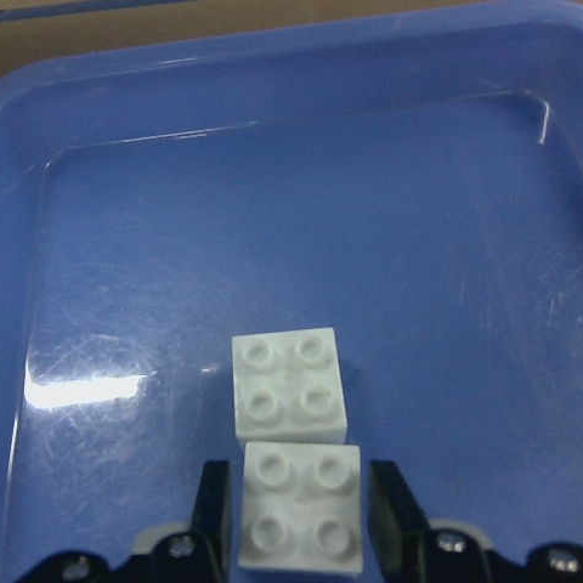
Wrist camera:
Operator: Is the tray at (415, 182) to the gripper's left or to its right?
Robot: Right.
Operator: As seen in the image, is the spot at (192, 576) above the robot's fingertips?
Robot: No.
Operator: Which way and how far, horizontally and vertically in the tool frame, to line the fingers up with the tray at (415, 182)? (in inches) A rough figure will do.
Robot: Right 2 in, up 4 in.
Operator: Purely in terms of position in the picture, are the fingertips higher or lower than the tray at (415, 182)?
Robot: Lower.
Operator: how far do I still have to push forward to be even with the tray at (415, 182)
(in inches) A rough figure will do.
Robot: Approx. 3 in.
